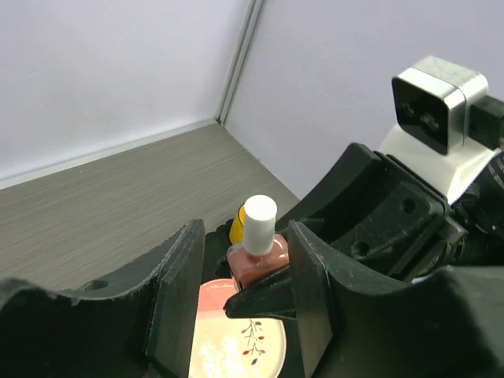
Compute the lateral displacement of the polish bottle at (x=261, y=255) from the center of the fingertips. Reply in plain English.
I'd say 0.3in to the right.
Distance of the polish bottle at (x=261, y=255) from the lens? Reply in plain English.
That's 6.5in.
